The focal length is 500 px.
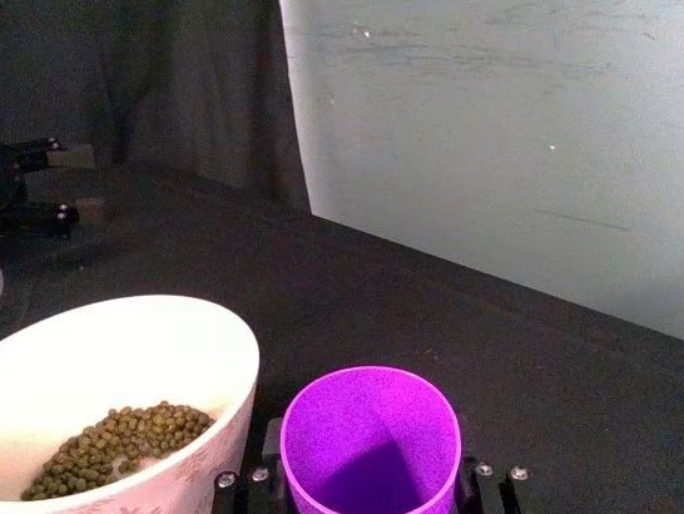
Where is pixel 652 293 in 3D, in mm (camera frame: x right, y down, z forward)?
(392, 47, 625)

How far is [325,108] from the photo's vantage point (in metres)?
0.907

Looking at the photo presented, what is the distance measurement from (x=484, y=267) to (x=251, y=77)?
513 millimetres

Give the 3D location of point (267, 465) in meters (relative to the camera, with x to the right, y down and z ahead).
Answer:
(-0.022, 0.060, 0.142)

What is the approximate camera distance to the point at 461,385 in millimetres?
313

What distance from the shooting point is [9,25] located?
2.218ft

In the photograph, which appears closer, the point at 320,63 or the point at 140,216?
the point at 140,216

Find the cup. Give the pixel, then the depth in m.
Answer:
(370,454), 0.166 m

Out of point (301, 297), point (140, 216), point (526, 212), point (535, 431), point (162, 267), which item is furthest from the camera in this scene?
point (526, 212)

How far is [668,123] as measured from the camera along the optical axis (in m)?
0.548

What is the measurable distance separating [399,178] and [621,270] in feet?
1.206

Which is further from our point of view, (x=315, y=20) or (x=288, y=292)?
(x=315, y=20)

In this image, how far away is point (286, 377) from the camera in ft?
1.074

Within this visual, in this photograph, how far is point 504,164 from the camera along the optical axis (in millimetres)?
701

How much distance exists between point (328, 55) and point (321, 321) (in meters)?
0.622

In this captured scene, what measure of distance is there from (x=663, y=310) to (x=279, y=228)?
49.0 centimetres

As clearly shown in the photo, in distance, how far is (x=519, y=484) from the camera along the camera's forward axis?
134mm

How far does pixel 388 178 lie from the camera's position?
86.2 cm
